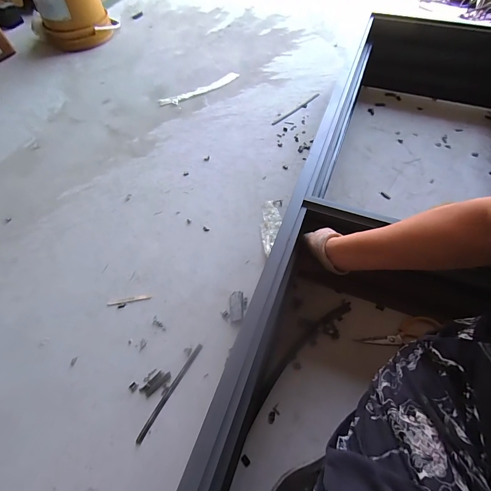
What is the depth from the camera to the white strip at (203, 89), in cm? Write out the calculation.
Opposite edges: (160, 105), (239, 75)
Real size across the line of sight ≈ 37.1 cm
Apparent size = √((239 − 160)² + (105 − 75)²) = 85 px
Focal length ≈ 290 px
Depth = focal length × real size ÷ apparent size = 290 × 37.1 ÷ 85 = 126.6 cm
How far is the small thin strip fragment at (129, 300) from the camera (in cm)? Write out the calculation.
Opposite edges: (106, 305), (151, 295)
Real size across the line of sight ≈ 11.7 cm
Apparent size = √((151 − 106)² + (305 − 295)²) = 46 px
Depth = focal length × real size ÷ apparent size = 290 × 11.7 ÷ 46 = 73.8 cm
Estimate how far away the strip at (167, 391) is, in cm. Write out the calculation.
Opposite edges: (200, 344), (135, 444)
Real size across the line of sight ≈ 26.1 cm
Apparent size = √((200 − 135)² + (444 − 344)²) = 119 px
Depth = focal length × real size ÷ apparent size = 290 × 26.1 ÷ 119 = 63.6 cm
